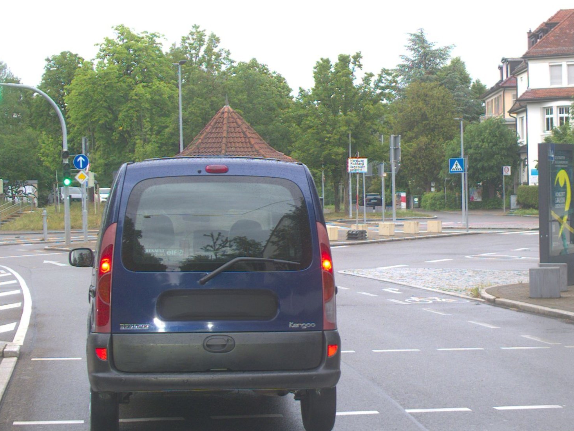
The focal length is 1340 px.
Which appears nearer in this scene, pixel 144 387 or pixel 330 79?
pixel 144 387

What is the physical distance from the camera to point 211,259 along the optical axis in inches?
317

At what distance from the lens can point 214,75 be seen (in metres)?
77.0

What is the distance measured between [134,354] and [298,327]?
0.99 metres

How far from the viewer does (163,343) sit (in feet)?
26.1

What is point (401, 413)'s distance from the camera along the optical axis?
980 cm

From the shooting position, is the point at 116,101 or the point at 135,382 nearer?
the point at 135,382

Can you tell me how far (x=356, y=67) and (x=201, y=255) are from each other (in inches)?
2713

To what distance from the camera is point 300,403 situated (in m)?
8.34

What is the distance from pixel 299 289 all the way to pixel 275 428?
3.50ft

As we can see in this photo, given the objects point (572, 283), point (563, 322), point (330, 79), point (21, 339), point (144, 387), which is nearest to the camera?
point (144, 387)

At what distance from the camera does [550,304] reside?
62.5 ft

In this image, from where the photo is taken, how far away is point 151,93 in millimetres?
79756

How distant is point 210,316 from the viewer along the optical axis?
8048 mm

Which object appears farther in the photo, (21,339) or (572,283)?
(572,283)

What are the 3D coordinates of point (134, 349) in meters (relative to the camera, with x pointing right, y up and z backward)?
(-0.91, -0.79, -8.00)

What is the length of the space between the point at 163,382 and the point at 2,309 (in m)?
13.3

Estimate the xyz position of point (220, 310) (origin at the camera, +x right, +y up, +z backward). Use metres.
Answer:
(-0.40, -0.56, -8.01)

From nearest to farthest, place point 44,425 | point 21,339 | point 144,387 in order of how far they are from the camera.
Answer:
1. point 144,387
2. point 44,425
3. point 21,339

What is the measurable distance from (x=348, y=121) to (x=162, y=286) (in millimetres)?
68160

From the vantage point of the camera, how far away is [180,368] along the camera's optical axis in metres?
7.96

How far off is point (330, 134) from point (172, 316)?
69.5 m

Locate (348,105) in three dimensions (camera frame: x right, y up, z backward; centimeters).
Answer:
(345, 617, -7565)
